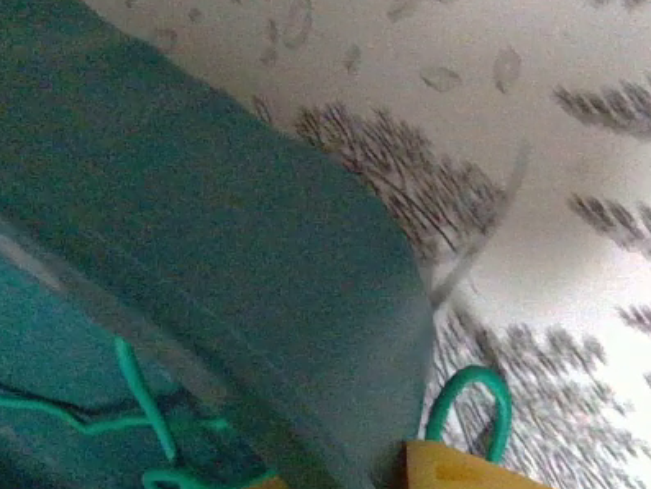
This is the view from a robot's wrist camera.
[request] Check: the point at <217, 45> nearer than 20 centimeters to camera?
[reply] Yes
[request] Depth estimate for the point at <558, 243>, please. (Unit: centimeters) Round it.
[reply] 11 centimeters
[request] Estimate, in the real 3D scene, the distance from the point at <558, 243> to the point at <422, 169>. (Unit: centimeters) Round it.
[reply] 3 centimeters
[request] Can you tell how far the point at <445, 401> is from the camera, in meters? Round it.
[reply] 0.13 meters
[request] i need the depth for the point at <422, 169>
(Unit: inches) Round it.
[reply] 5 inches
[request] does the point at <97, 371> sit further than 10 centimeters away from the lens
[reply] Yes
